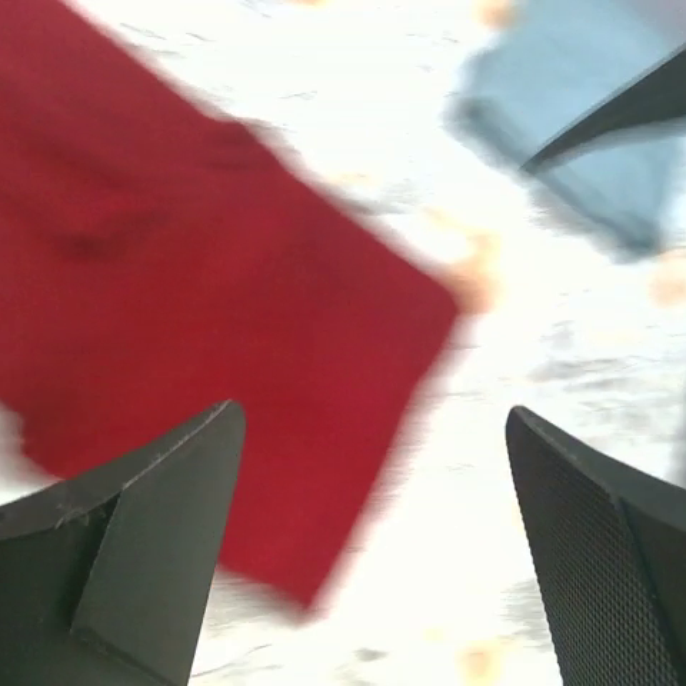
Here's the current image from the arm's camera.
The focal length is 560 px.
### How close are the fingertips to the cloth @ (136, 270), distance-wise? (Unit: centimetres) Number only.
22.2

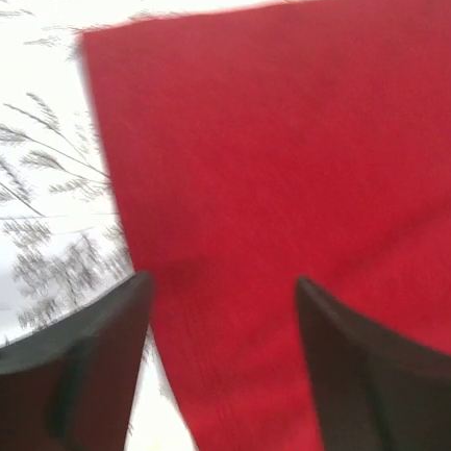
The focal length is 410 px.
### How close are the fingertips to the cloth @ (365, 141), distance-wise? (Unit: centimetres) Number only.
11.9

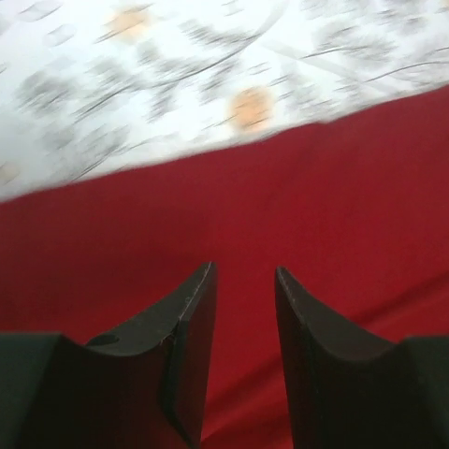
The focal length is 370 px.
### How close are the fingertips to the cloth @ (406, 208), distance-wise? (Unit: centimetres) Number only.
13.0

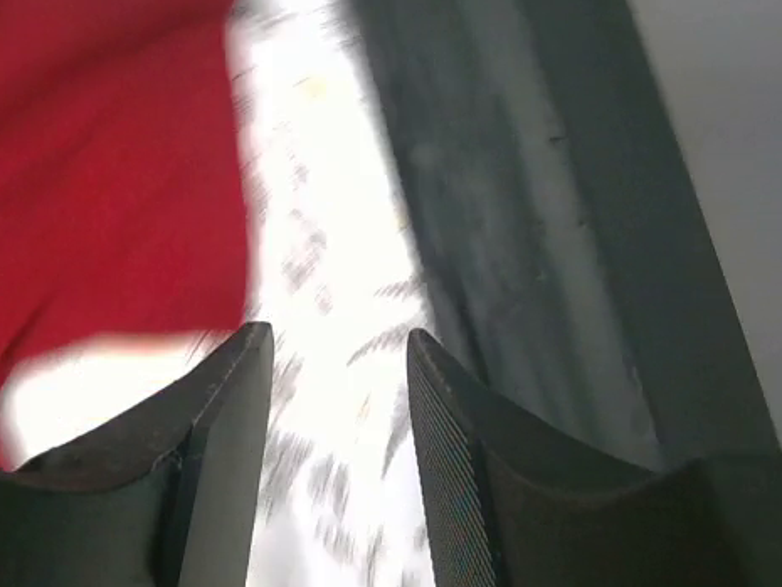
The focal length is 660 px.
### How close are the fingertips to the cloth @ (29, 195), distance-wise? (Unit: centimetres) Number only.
14.9

